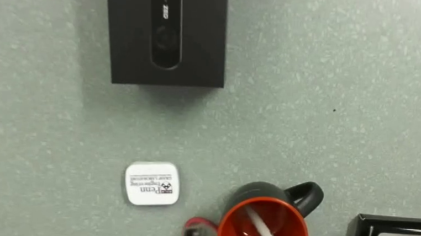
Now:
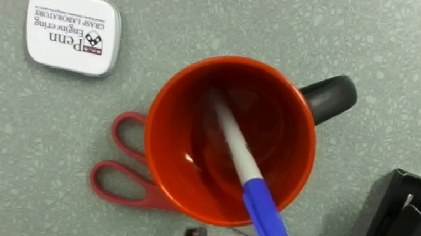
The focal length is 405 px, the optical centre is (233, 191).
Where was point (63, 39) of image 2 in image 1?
[148, 189]
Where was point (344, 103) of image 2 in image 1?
[318, 199]
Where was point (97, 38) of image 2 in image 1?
[168, 185]
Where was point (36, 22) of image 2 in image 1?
[132, 183]
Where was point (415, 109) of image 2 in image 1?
[361, 178]
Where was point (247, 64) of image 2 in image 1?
[263, 199]
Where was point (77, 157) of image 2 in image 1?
out of view
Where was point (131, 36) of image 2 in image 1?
[185, 175]
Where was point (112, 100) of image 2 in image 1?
[181, 213]
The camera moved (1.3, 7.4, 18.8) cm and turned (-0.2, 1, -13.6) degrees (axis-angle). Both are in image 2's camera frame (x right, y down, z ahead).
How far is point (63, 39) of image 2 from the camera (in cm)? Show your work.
Match in image 1: (148, 189)
Lens distortion: small
Without the rotation = (148, 189) rotated by (0.2, -1, 13.6) degrees = (144, 167)
Disparity in y = 167 − 39 = 128 px
Pixels from centre = 167 − 191 = -24 px
Depth = (focal length × move down − pixels from centre × move ahead) / disparity = (405 × 7.4 − (-24) × 18.8) / 128 = (2997 − (-451.2)) / 128 = 3448.2 / 128 = 26.9 cm
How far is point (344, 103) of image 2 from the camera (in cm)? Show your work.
Match in image 1: (318, 199)
Lens distortion: small
Without the rotation = (318, 199) rotated by (0.2, -1, 13.6) degrees = (307, 216)
Disparity in y = 216 − 103 = 113 px
Pixels from centre = 216 − 191 = 25 px
Depth = (focal length × move down − pixels from centre × move ahead) / disparity = (405 × 7.4 − 25 × 18.8) / 113 = (2997 − 470) / 113 = 2527 / 113 = 22.4 cm
